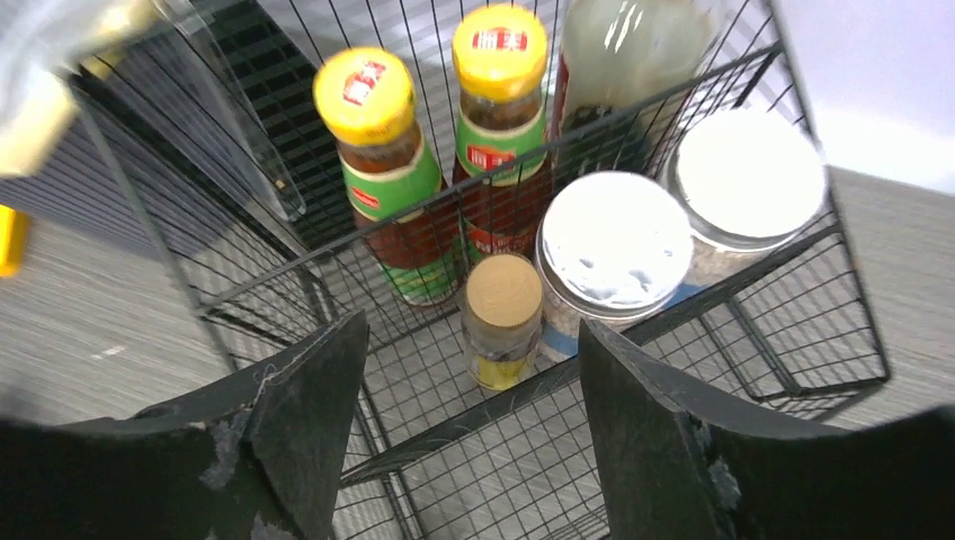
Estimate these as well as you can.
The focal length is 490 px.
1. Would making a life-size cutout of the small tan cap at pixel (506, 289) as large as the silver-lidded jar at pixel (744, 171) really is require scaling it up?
yes
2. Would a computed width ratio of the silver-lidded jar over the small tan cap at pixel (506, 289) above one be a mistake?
no
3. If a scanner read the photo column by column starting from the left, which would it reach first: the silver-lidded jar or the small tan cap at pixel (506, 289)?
the small tan cap
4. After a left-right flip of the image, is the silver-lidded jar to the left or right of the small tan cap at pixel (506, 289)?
left
